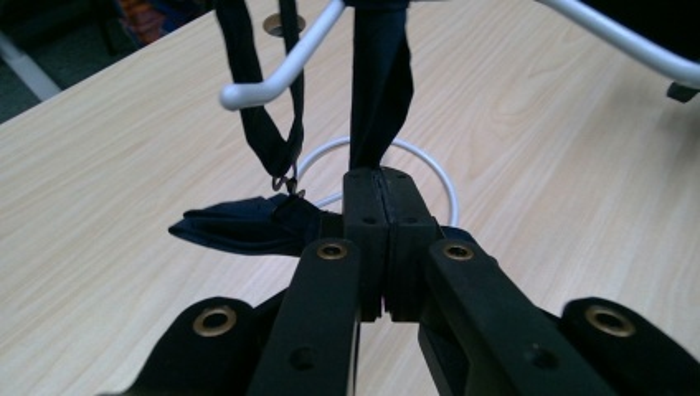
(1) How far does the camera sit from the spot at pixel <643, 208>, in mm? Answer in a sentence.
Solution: The depth of the spot at pixel <643, 208> is 299 millimeters.
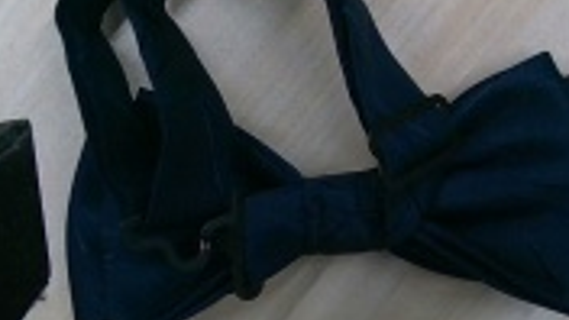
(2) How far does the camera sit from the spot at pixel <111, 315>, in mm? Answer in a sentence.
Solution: The depth of the spot at pixel <111, 315> is 146 millimeters.
